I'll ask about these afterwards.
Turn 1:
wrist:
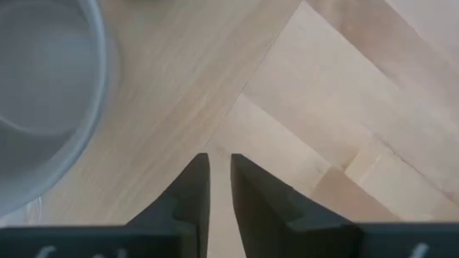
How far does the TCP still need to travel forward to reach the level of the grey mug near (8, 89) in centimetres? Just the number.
6.6

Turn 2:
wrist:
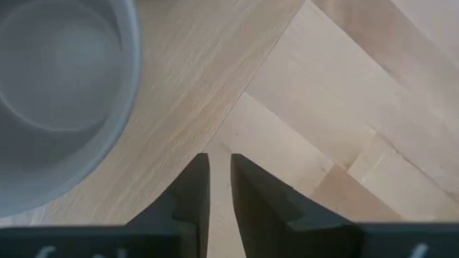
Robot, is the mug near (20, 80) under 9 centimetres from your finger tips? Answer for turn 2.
no

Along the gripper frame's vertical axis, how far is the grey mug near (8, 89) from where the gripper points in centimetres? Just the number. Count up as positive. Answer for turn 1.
+1.7

